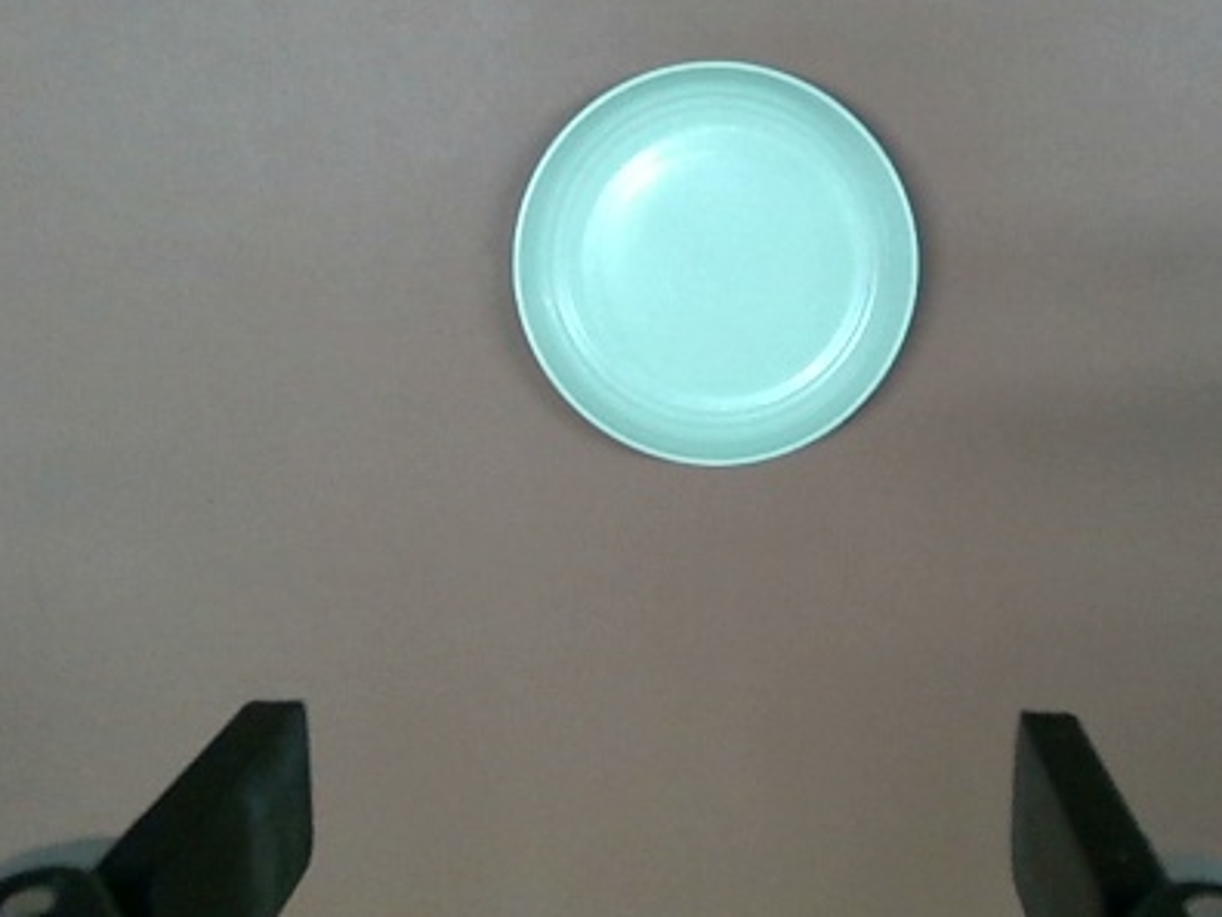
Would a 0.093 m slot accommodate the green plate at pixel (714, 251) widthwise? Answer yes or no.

No.

